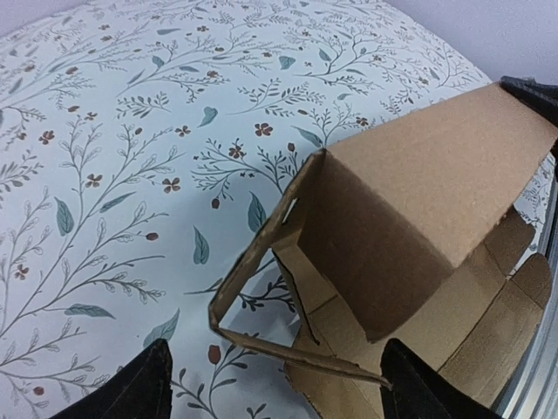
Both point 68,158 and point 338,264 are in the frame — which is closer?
point 338,264

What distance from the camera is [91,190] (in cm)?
19.0

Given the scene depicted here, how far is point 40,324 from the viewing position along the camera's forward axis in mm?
135

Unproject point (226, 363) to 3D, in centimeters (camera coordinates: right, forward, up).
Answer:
(-2.9, 15.2, -9.0)

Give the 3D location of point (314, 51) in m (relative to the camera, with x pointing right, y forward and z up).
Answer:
(0.048, 0.342, 0.194)

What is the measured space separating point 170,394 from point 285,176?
173mm

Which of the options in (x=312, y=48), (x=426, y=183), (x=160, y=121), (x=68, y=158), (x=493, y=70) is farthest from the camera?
(x=493, y=70)

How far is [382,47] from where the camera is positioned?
39.9 cm

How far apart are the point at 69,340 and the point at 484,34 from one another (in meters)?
0.811

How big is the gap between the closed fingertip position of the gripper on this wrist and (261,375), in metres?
0.075

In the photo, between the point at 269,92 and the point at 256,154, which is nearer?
the point at 256,154

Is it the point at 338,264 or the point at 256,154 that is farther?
the point at 256,154

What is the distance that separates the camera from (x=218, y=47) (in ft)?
1.021

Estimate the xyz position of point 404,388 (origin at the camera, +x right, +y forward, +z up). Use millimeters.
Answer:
(39, 73, -56)

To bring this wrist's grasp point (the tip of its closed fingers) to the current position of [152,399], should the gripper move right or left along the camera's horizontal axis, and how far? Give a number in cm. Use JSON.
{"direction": "left", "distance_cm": 4.0}

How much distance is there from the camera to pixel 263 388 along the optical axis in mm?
148

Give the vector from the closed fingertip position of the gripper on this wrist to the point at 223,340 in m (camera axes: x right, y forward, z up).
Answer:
(-0.031, 0.066, -0.026)

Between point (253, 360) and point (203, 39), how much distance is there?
0.340 meters

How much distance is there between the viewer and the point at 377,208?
7.3cm

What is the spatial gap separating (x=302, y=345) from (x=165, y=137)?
0.609 ft

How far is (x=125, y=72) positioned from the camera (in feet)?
0.864

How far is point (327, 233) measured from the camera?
3.59 inches

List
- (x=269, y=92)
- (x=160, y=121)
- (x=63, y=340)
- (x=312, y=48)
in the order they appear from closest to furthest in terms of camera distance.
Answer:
(x=63, y=340) < (x=160, y=121) < (x=269, y=92) < (x=312, y=48)

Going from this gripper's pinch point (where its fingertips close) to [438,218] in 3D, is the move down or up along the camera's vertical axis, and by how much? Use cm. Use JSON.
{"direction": "up", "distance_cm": 4.9}

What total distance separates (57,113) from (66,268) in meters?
0.160

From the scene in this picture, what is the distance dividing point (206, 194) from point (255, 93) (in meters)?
0.125

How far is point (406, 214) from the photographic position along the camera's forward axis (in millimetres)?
68
